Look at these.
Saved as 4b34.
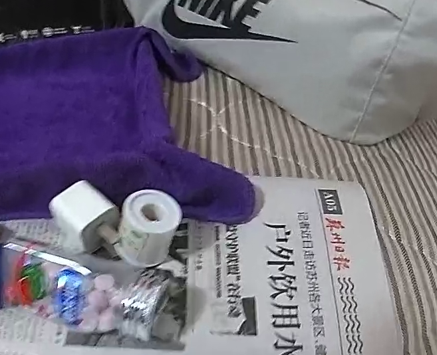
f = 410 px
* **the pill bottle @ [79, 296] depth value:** 0.169 meters
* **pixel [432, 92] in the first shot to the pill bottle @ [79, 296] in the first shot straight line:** 0.282 meters
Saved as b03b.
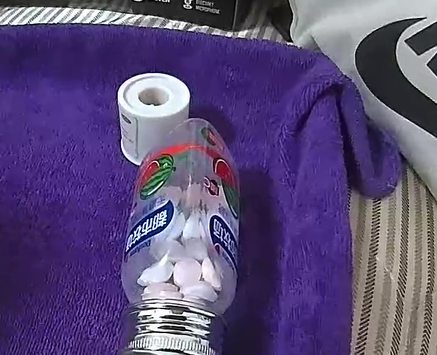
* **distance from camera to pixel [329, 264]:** 0.123 meters
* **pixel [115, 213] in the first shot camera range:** 0.216 meters
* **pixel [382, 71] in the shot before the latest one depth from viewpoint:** 0.272 meters
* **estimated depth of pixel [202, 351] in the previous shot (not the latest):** 0.180 meters
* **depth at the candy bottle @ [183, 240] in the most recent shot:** 0.115 meters
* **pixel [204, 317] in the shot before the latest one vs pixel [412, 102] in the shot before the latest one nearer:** pixel [204, 317] in the shot before the latest one
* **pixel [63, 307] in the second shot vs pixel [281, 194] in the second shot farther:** pixel [281, 194] in the second shot
